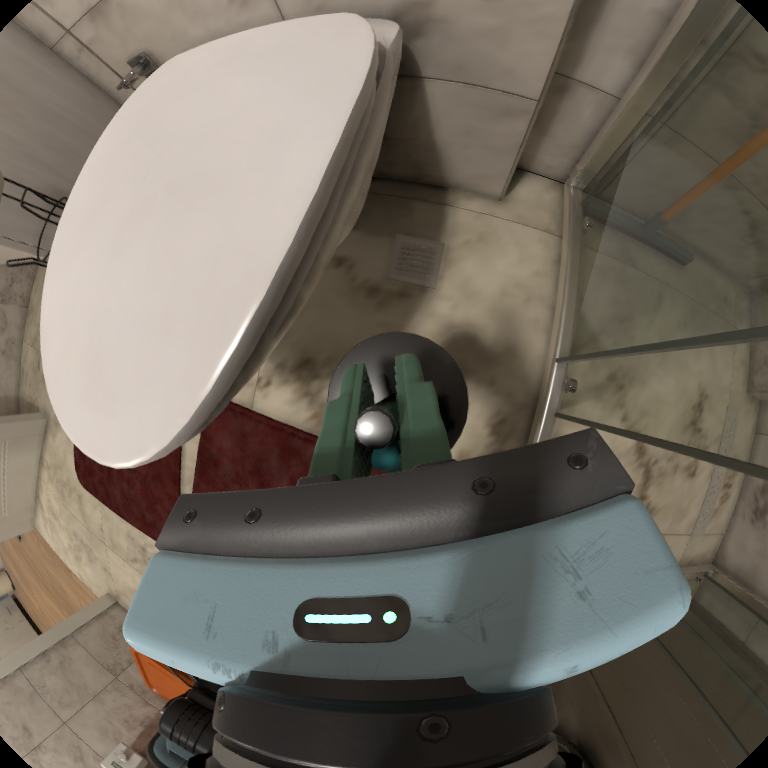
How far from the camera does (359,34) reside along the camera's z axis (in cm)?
14.5

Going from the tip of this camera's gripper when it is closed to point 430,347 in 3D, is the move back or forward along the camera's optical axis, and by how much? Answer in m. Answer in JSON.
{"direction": "forward", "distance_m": 0.034}

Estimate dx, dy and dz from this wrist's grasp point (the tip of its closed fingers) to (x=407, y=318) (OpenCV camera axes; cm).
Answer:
(4.5, -12.2, 43.9)

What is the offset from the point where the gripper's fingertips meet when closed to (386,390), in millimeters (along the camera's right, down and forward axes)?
(1, 7, 37)

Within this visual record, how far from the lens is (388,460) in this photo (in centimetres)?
19.1

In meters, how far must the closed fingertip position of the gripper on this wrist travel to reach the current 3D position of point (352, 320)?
0.471

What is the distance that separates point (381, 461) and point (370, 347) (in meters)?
0.071

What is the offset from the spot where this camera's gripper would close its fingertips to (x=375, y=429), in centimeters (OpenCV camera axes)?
(-0.3, 1.8, -5.7)

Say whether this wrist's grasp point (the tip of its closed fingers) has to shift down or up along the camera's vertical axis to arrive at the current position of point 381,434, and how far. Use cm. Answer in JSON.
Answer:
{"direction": "down", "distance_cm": 1.9}

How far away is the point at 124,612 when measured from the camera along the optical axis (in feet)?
2.338

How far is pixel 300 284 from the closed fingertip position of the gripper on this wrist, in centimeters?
9.0

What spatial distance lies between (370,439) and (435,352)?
103 mm

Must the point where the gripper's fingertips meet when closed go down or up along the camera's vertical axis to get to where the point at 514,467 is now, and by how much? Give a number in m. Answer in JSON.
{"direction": "down", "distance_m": 0.021}

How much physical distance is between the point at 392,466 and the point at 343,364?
0.070 m

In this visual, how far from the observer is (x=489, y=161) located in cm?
44.8

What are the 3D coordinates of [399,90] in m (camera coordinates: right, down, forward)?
(0.023, -0.438, 0.323)

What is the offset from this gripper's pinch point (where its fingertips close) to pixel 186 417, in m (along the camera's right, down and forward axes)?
(-0.118, 0.024, 0.009)

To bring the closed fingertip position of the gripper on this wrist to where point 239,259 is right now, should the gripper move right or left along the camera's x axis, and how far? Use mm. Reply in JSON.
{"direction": "left", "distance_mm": 82}

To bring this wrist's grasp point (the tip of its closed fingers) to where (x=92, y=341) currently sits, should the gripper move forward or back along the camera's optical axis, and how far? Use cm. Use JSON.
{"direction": "forward", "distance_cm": 2.1}

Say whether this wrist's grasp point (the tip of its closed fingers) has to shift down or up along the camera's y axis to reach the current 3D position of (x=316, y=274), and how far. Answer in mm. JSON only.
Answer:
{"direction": "up", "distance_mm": 82}
